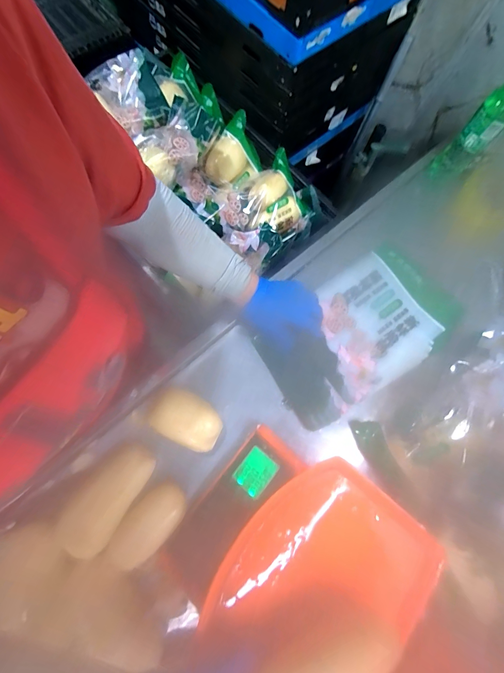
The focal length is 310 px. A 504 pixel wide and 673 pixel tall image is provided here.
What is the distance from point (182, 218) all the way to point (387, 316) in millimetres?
399

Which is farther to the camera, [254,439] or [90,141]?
[254,439]

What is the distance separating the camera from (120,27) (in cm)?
75.6

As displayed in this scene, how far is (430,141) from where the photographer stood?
805 millimetres

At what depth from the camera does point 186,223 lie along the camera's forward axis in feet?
1.329

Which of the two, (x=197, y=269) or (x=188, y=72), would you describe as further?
(x=188, y=72)

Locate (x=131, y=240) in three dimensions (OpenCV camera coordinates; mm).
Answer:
(-161, -129, 409)

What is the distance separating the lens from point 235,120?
0.647 m

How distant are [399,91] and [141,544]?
1105 millimetres

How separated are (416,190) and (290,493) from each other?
27.15 inches

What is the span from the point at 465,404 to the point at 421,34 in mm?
819

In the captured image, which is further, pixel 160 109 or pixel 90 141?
pixel 160 109

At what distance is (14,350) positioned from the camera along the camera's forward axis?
209mm

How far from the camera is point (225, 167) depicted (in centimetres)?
65.5

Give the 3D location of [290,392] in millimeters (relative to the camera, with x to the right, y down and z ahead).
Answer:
(67, 97, 537)

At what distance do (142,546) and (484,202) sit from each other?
2.929 ft

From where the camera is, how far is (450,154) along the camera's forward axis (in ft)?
2.171

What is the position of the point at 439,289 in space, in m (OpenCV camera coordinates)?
(0.352, -0.089, 0.574)

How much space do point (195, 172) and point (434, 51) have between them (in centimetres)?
62.3

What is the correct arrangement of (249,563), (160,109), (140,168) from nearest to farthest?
(140,168) → (249,563) → (160,109)

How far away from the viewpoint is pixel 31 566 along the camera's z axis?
0.395 metres

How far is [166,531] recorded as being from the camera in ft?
1.397

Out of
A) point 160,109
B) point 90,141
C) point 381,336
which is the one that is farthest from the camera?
point 160,109
